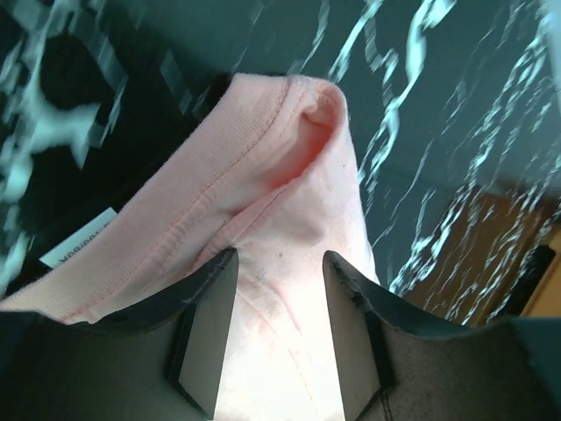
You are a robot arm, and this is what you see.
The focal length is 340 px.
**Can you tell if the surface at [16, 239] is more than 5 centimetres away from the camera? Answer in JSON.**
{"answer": true}

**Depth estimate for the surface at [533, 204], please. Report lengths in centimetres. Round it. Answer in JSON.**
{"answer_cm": 41}

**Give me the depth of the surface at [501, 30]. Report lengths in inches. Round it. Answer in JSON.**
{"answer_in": 9}

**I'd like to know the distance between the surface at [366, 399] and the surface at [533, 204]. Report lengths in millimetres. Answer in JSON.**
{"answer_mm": 448}

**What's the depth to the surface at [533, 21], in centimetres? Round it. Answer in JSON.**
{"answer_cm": 24}

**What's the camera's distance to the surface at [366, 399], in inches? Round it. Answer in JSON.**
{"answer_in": 3}

